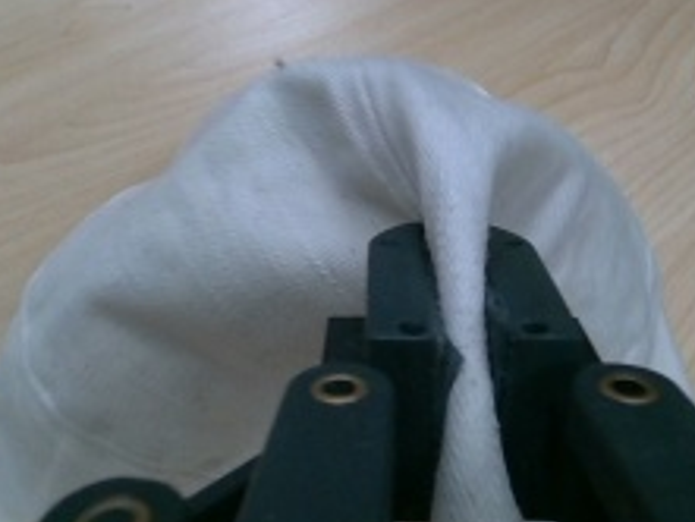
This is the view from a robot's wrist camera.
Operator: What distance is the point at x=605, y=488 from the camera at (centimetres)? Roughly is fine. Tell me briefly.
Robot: Somewhere near 6 centimetres.
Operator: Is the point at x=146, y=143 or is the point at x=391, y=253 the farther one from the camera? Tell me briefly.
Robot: My answer is the point at x=146, y=143.
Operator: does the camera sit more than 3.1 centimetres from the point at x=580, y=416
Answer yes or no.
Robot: yes
